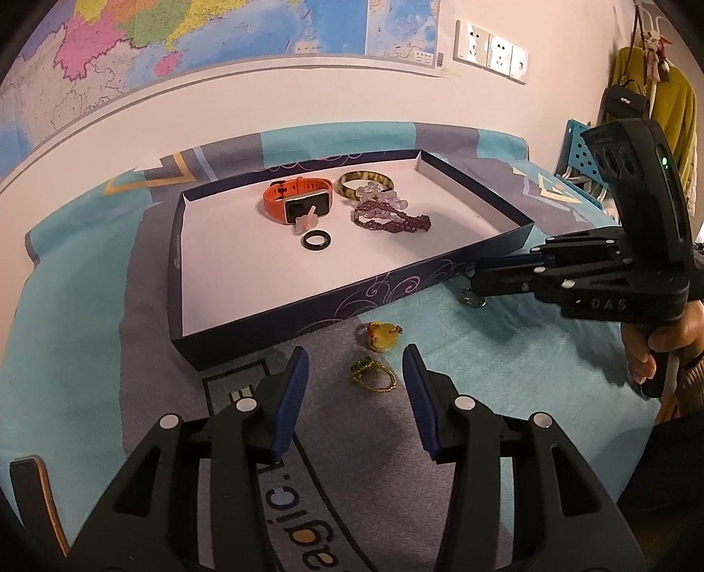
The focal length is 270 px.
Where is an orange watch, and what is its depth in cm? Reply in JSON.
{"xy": [287, 199], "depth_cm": 21.3}
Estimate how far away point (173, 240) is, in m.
0.169
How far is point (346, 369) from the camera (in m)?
0.143
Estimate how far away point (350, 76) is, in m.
0.311
